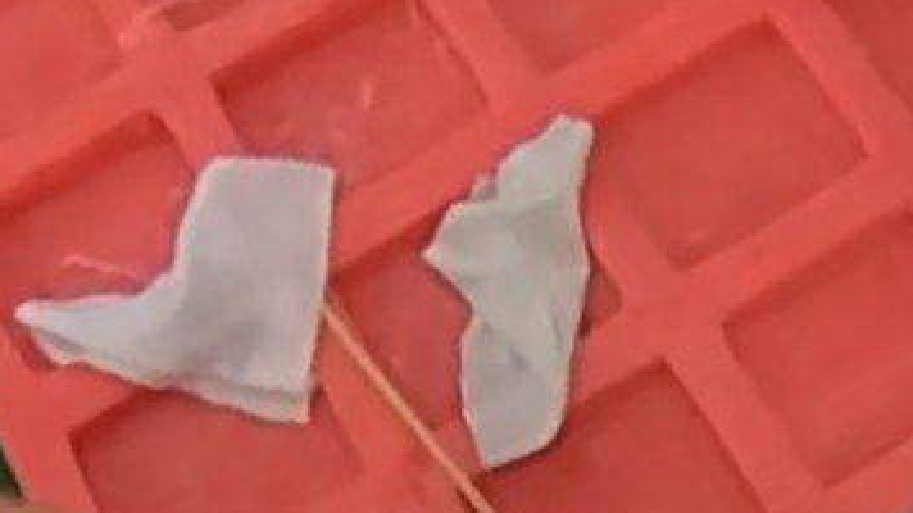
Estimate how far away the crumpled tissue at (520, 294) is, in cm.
51.2
